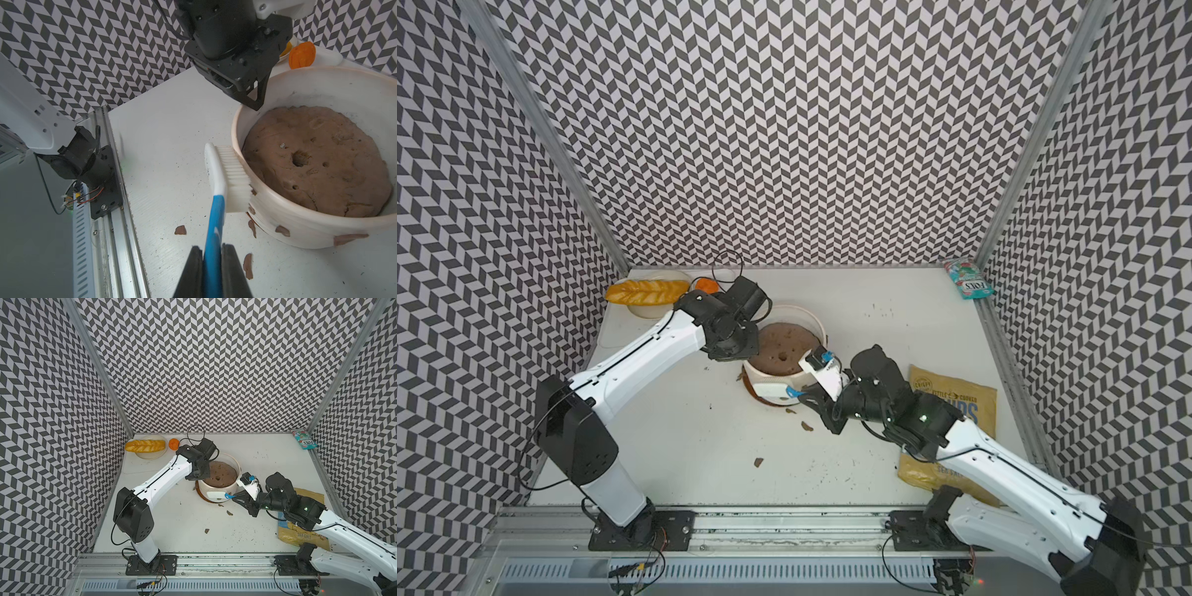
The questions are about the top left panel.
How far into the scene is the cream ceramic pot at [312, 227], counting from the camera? The depth is 14 centimetres.
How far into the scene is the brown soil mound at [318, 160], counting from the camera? The depth is 20 centimetres.
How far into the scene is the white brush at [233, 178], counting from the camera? The depth is 13 centimetres.
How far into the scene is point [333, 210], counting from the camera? The depth is 17 centimetres.
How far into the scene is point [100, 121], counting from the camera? The depth is 54 centimetres.
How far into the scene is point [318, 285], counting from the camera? The depth is 23 centimetres.
